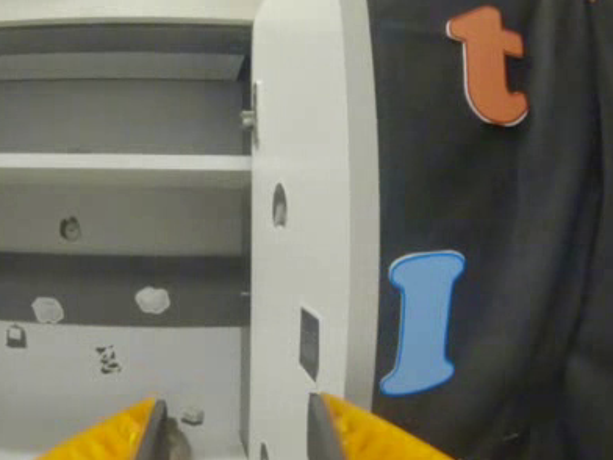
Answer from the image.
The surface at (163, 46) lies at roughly 20.3 in from the camera.
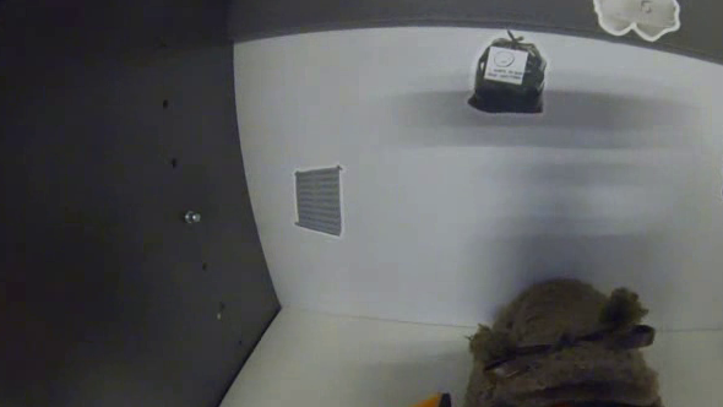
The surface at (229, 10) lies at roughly 7.1 in from the camera.
